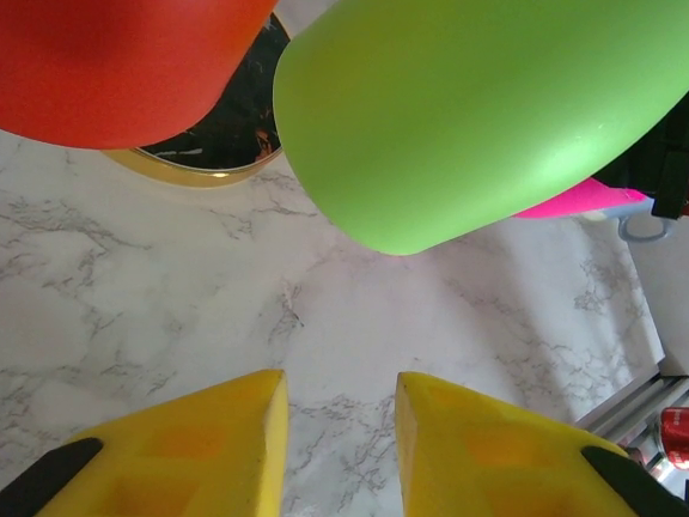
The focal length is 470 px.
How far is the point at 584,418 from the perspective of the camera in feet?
1.492

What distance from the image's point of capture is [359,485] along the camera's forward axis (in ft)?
0.944

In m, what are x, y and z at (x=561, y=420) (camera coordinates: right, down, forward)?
(0.198, 0.147, 0.428)

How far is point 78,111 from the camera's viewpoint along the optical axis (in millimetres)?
90

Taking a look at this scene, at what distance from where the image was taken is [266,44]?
30.1 centimetres

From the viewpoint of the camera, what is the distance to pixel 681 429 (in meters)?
0.508

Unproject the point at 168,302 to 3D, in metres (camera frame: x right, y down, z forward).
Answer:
(-0.093, 0.023, 0.246)

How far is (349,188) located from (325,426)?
0.198 m

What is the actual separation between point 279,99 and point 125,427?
9.5 centimetres

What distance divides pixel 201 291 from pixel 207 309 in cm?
1.0

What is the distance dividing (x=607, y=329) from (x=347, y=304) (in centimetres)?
35.8

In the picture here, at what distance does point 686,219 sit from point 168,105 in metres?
0.699

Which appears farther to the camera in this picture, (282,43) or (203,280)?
(282,43)

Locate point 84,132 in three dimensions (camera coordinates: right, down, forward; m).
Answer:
(-0.054, -0.026, 0.096)

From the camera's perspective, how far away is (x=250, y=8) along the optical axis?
86 millimetres

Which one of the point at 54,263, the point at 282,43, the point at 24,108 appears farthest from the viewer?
the point at 282,43

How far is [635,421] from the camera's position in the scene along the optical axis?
20.19 inches

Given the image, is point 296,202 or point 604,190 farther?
point 296,202

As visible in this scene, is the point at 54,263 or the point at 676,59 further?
the point at 54,263

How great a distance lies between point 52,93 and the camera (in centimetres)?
8.5

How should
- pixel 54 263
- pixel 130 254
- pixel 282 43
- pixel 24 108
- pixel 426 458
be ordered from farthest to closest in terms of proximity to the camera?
pixel 282 43 → pixel 130 254 → pixel 54 263 → pixel 24 108 → pixel 426 458

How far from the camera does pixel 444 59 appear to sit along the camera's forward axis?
0.099 metres

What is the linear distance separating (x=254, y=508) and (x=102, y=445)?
0.023 meters
